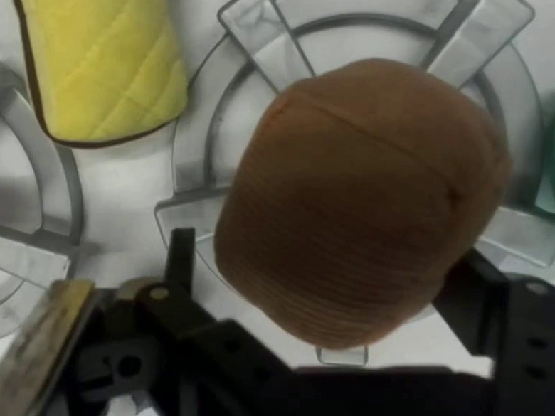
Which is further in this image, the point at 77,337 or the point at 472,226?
the point at 472,226

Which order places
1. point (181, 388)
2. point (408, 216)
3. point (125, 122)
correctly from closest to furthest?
point (181, 388) < point (408, 216) < point (125, 122)

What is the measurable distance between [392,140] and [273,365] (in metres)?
0.058

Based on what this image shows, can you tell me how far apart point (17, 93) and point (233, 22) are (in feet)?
0.281

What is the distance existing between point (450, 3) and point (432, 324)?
0.125m

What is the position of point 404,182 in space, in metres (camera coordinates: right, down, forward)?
(0.028, -0.006, 0.120)

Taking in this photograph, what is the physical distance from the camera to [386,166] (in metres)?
0.120

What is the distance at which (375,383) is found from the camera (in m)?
0.096

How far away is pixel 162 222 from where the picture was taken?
19.1cm

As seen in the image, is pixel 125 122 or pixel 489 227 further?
pixel 489 227

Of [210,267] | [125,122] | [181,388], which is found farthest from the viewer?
[210,267]

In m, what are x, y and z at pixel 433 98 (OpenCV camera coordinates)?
(0.036, -0.026, 0.126)

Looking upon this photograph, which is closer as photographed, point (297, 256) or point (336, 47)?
point (297, 256)

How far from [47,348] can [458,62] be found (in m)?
0.144

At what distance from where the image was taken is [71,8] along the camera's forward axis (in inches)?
5.56

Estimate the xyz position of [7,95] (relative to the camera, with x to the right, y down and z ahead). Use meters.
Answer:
(-0.101, -0.042, 0.185)

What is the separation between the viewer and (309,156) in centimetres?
12.5

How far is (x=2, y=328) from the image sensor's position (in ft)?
0.697

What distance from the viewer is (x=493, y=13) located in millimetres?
165

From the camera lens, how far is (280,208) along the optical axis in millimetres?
129

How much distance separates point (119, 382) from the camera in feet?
0.372

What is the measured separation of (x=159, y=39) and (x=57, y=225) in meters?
0.090
